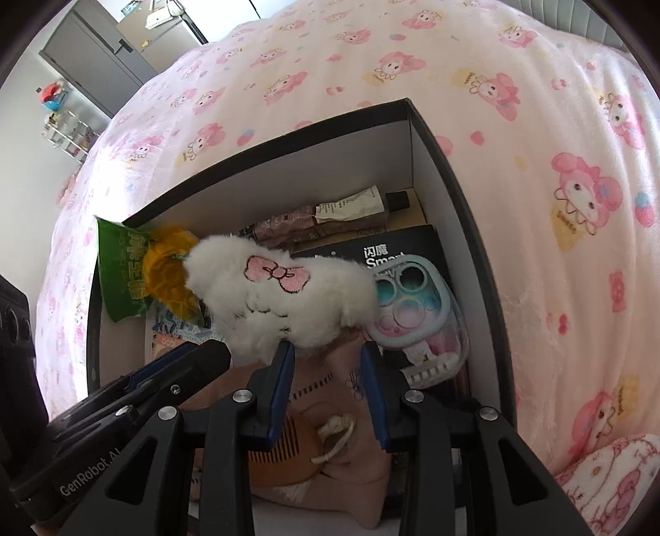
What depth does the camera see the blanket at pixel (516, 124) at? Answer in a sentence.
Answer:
From the lens, the blanket at pixel (516, 124) is about 16.6 centimeters away.
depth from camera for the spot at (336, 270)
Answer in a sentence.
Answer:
The camera's distance to the spot at (336, 270) comes out to 11.5 centimeters.
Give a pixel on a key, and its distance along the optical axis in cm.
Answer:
This image doesn't seem to have a key in it.
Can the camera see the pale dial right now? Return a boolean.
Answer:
false
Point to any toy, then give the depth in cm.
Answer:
(285, 297), 11.1 centimeters
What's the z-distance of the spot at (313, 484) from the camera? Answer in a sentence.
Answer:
The camera is separated from the spot at (313, 484) by 11.0 centimeters.
